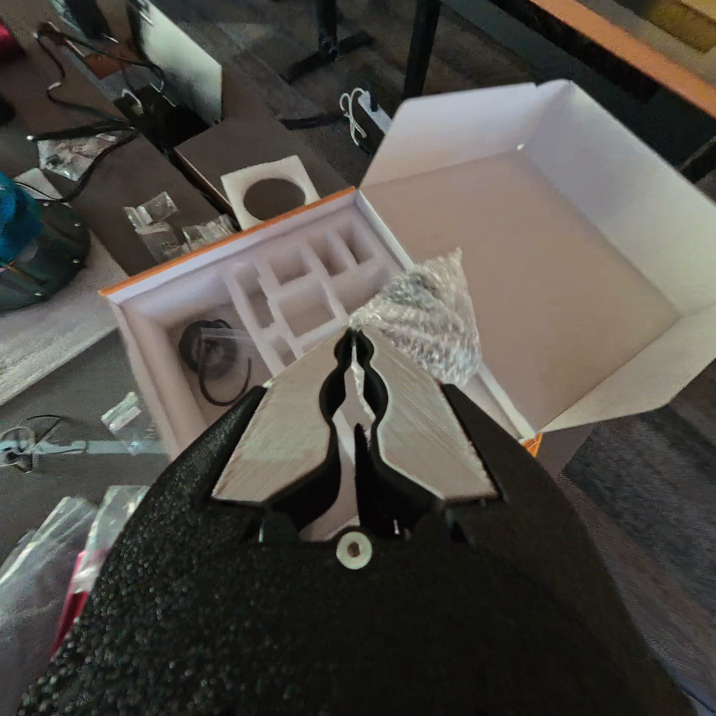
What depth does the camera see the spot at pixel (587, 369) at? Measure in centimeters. Looks like 31.5 centimeters.
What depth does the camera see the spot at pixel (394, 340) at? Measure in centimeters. Looks like 17.5 centimeters.
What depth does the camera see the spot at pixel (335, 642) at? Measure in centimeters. Looks like 4.2 centimeters.
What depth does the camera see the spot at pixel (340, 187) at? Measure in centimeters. Looks like 45.3 centimeters.
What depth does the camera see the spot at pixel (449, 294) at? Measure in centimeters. Looks like 19.9 centimeters.
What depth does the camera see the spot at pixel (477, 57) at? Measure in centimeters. Looks like 164.9 centimeters.
